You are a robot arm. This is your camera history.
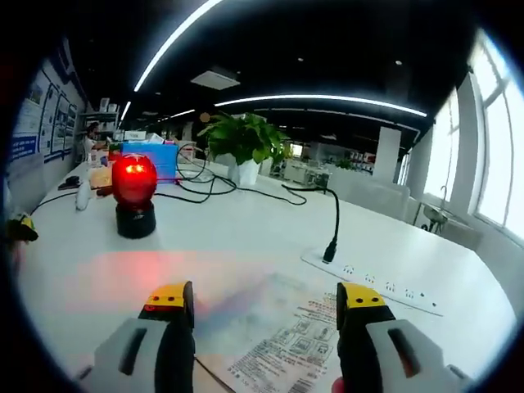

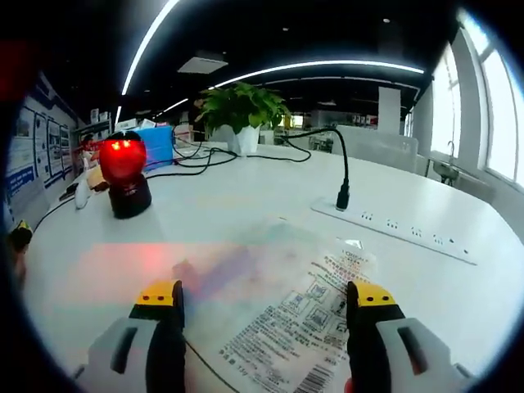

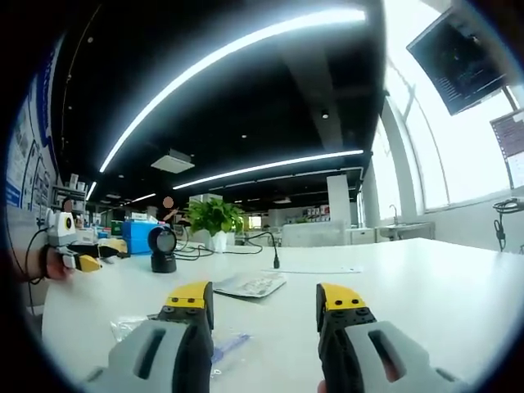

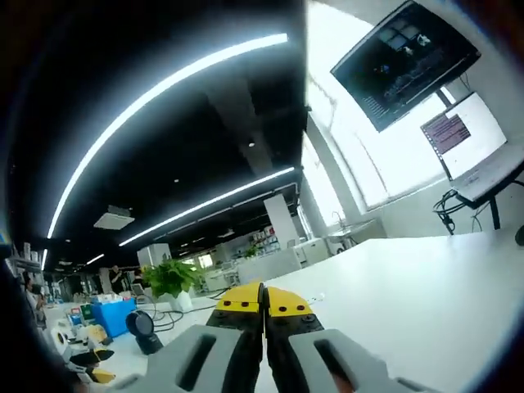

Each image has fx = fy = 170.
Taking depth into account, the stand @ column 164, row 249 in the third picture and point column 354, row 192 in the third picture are 6319 mm apart.
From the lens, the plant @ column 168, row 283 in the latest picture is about 731 mm away.
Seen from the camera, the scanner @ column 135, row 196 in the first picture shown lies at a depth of 214 mm.
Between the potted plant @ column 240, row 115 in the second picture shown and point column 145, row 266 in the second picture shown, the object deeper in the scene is the potted plant @ column 240, row 115 in the second picture shown.
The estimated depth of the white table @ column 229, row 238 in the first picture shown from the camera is 304 mm.
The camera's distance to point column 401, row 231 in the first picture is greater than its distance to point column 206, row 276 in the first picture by 294 mm.
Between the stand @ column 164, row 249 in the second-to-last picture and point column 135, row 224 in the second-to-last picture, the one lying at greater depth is point column 135, row 224 in the second-to-last picture.
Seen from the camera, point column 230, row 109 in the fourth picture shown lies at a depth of 2129 mm.
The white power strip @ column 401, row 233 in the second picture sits 182 mm from the camera.
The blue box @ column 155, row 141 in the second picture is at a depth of 465 mm.
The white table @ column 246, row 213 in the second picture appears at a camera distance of 234 mm.
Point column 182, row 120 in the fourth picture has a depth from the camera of 1941 mm.
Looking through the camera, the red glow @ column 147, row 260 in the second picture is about 137 mm away.
